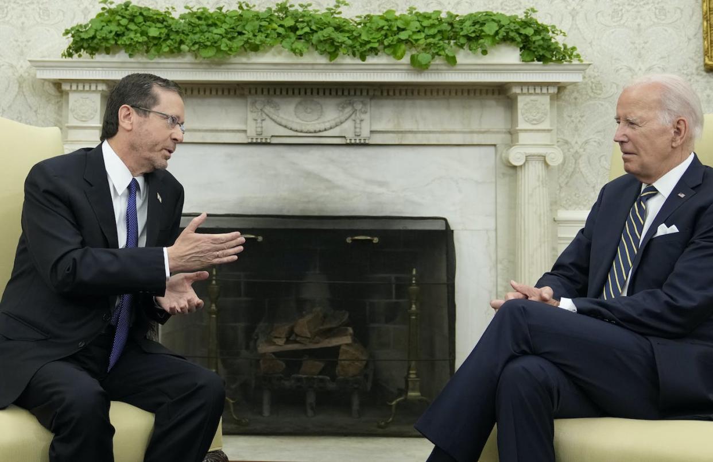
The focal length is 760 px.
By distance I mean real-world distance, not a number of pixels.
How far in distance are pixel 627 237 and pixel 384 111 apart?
1.76 metres

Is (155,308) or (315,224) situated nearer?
(155,308)

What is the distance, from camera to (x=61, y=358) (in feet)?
5.98

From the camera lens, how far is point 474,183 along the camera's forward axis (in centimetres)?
362

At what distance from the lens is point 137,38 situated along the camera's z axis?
3.32m

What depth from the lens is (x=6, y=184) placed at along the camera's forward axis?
2.14 metres

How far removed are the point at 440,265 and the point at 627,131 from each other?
162cm

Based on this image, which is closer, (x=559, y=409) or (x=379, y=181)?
(x=559, y=409)

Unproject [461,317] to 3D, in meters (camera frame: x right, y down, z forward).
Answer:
(0.49, 0.40, 3.58)

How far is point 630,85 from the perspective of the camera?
2.08 metres

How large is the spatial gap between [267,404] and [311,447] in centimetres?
34

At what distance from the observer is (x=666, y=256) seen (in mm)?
1905

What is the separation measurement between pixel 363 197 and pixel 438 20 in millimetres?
871

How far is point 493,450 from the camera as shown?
5.91ft

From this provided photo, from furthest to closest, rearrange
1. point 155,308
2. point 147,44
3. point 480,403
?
point 147,44
point 155,308
point 480,403

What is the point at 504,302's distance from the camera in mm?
1844

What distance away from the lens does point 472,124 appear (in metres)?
3.60

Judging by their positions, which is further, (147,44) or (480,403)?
(147,44)

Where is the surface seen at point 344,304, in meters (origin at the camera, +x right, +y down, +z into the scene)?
(-0.06, 0.33, 3.46)

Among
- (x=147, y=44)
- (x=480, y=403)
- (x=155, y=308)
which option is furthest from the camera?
(x=147, y=44)

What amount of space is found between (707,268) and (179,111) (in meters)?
1.42

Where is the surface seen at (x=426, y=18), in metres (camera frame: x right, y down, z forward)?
(0.31, -0.93, 3.36)

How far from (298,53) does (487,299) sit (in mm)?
1420
